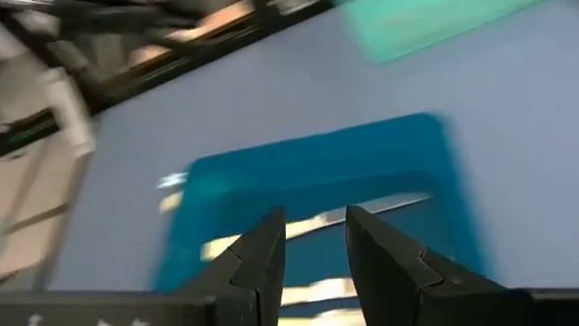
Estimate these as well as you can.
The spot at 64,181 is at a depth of 55 centimetres.
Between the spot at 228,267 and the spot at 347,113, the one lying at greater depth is the spot at 347,113.
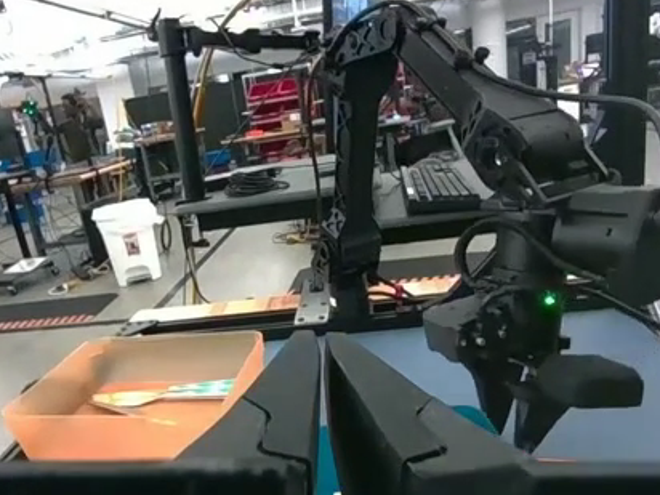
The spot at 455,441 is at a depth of 6 centimetres.
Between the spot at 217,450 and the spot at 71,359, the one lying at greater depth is the spot at 71,359.
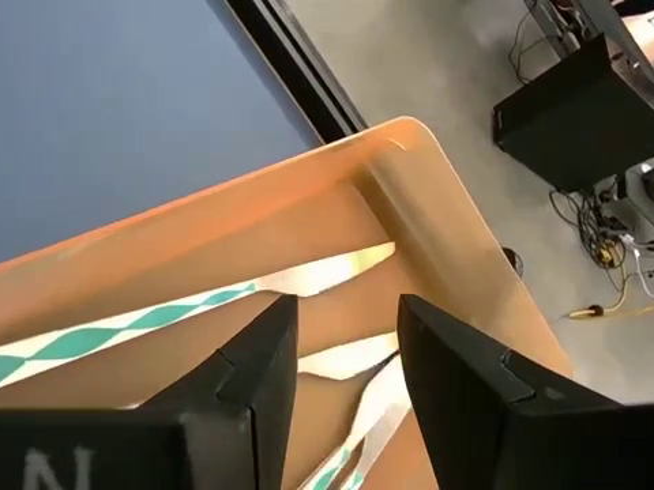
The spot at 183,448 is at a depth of 3 centimetres.
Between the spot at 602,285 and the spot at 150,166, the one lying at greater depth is the spot at 602,285.
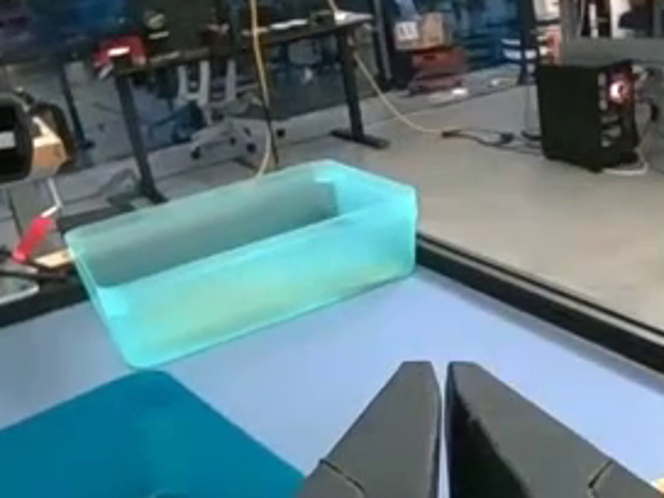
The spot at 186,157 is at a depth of 485 centimetres.
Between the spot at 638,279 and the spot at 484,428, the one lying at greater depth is the spot at 638,279.
